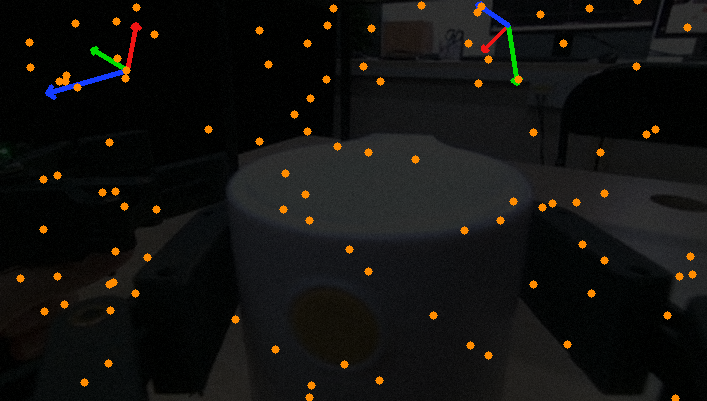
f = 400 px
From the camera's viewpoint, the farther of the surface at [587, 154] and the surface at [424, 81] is the surface at [424, 81].
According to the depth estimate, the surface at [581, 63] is 1.46m from the camera.
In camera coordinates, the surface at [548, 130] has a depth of 1.49m.
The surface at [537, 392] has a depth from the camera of 0.22m.
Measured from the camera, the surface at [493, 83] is 1.53m away.
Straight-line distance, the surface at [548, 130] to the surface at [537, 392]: 1.46m.
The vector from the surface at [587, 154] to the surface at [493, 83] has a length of 0.42m.
